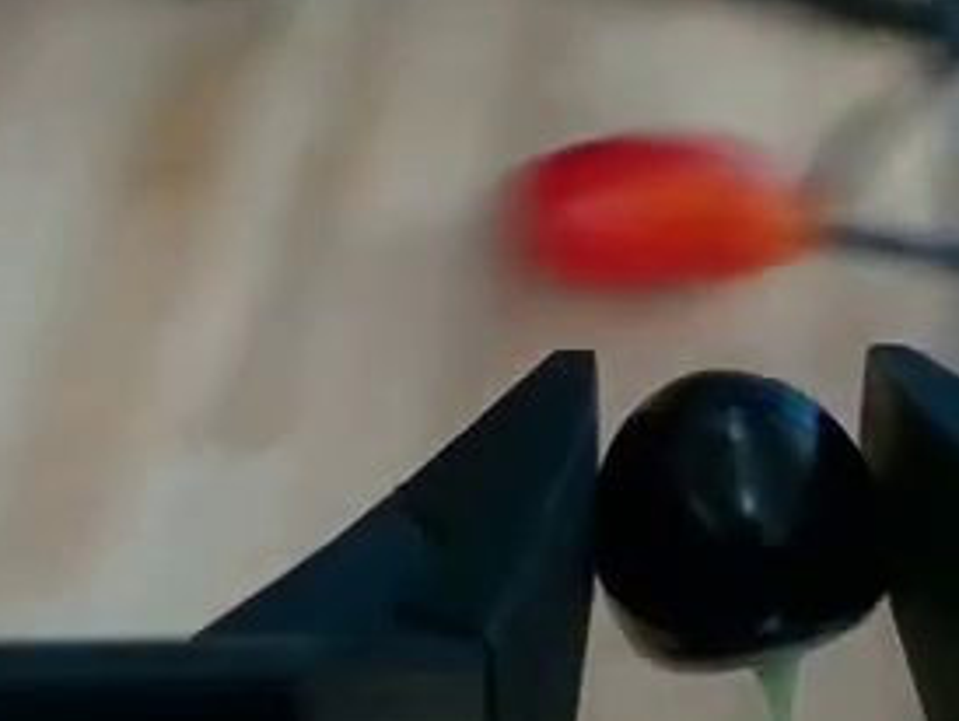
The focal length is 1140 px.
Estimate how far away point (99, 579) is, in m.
0.332
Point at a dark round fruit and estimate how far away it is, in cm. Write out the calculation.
Position in the image: (733, 512)
Edge pixels: (645, 657), (876, 532)
Size in pixels = √((876 - 645)² + (657 - 532)²) = 263 px
Physical size ≈ 2.2 cm
Depth = focal length × physical size / size in pixels = 1140 × 2.2 / 263 = 9.5 cm
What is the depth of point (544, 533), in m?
0.073
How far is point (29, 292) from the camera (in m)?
0.372
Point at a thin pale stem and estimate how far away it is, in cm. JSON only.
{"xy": [778, 701], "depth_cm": 37.6}
